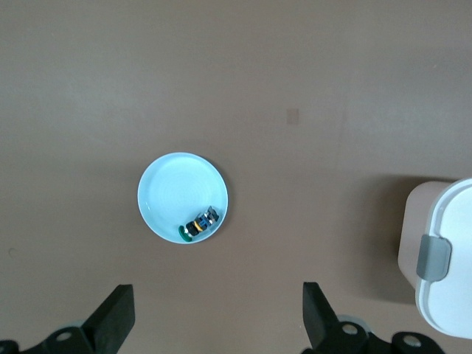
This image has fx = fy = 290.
**Is the pointing axis of your fingers within 0.05 m of the blue plate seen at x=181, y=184? Answer yes or no.**
No.

**If I wanted my jaws lined up with the grey clip, how far would I slide sideways?**
Right: 0.284 m.

**Measured only along the gripper's pointing direction, how far away from the fingertips is the grey clip?**
Approx. 0.226 m.

**Tell me whether the jaws would still fall short of the blue plate once pushed 0.2 m along their axis. Answer yes or no.**
Yes.

